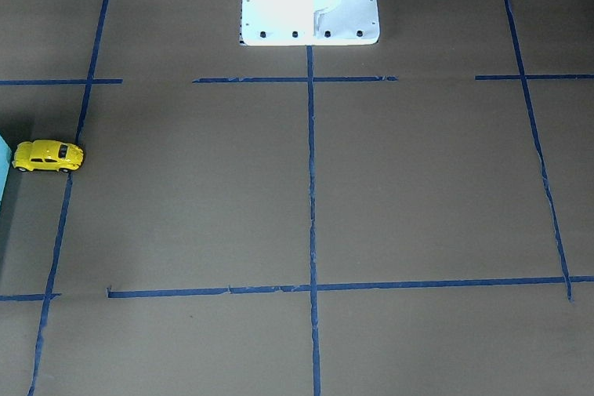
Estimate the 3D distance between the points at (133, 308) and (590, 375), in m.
0.69
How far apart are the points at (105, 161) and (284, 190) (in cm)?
30.8
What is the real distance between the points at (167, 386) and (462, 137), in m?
0.63
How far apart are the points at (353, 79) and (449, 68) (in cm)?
18.3
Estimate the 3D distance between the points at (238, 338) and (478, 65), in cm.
66.2
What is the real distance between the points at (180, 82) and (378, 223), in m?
0.44
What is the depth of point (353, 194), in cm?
90.1
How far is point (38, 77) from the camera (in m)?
0.97
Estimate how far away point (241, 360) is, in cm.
78.7
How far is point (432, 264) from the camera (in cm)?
85.8
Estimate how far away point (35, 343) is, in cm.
78.2
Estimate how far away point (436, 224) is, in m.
0.89
